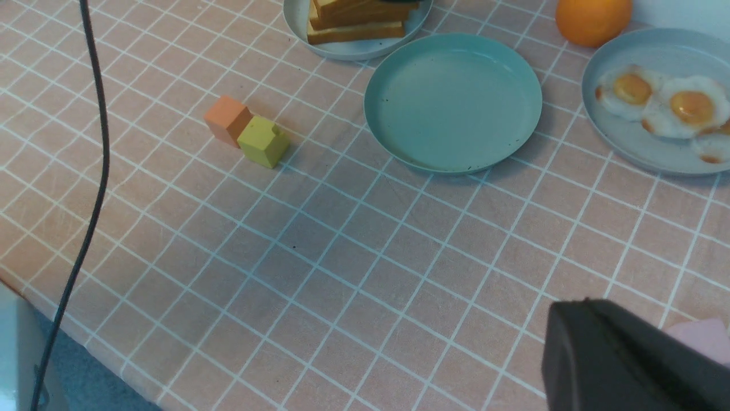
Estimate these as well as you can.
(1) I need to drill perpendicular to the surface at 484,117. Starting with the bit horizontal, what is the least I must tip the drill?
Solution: 89°
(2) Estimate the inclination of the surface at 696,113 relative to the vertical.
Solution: 82°
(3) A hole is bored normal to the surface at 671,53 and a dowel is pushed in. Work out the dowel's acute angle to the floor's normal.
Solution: 7°
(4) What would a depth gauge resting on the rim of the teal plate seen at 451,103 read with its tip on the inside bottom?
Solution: 1.4 cm
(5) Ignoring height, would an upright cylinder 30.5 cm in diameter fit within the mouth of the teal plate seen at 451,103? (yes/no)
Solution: no
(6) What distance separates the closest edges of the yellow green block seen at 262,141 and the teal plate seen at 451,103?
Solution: 8.8 cm
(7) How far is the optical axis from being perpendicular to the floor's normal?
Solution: 60°
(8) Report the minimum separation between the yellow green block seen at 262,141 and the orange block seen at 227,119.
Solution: 1.2 cm
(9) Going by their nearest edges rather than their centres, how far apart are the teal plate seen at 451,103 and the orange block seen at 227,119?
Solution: 12.2 cm
